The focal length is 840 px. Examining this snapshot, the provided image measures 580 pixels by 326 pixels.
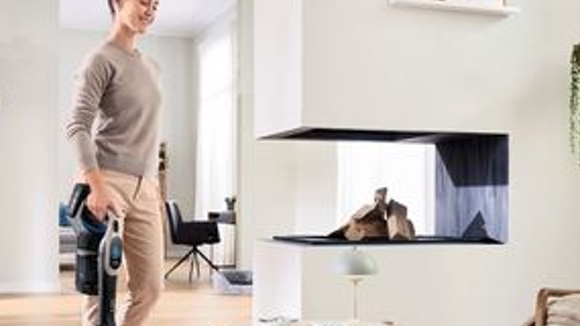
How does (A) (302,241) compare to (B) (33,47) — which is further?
(B) (33,47)

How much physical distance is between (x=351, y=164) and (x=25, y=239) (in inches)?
146

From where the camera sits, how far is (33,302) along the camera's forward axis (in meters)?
6.43

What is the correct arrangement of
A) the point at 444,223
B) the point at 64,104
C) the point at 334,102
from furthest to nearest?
the point at 64,104 > the point at 444,223 > the point at 334,102

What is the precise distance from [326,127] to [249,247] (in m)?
4.22

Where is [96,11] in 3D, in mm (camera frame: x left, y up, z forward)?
(2340, 1830, 10322)

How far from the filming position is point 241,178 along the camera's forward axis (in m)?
7.68

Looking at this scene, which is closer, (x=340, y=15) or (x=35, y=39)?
(x=340, y=15)

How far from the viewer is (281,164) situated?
6.30 metres

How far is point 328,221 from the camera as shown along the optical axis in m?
4.64

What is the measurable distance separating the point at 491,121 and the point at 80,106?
1797mm

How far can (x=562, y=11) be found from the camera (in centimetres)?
390

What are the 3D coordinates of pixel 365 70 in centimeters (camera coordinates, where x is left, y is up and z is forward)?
(-32, 39, 355)

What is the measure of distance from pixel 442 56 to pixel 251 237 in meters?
3.80

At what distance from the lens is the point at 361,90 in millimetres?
3539

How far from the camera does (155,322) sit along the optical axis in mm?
5356

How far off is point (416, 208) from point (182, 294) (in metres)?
3.08

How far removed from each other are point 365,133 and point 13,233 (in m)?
4.33

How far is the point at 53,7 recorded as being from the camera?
734cm

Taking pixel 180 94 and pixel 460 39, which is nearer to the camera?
pixel 460 39

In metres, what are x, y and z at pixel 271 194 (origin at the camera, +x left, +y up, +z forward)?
(0.14, -0.24, 6.35)

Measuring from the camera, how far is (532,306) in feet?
12.3

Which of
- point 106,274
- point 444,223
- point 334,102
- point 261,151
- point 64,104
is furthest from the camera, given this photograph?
point 64,104
